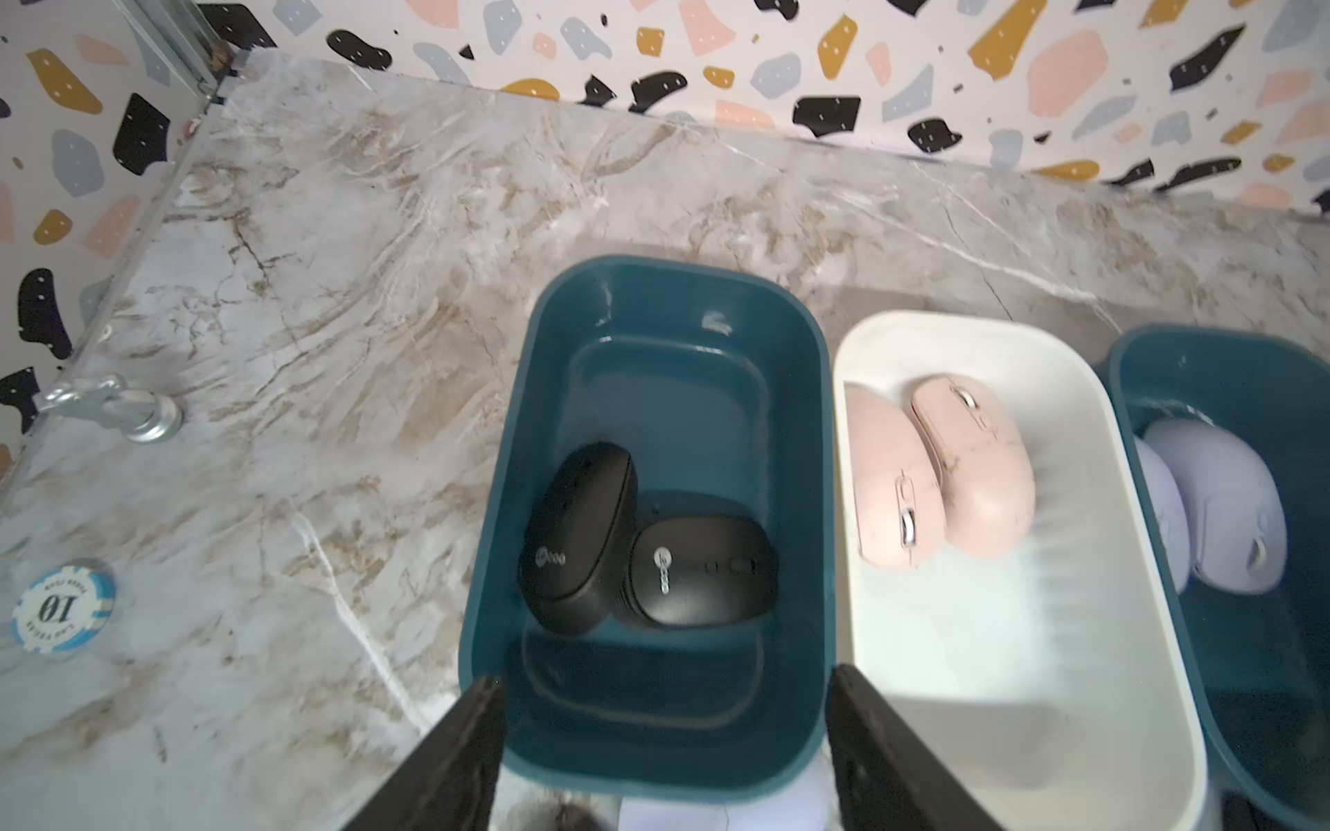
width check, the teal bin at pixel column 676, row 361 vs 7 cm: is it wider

yes

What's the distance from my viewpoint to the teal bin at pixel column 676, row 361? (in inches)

12.3 in

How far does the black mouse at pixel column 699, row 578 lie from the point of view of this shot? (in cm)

24.6 cm

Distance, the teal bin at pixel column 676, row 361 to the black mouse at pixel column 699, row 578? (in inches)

5.3 in

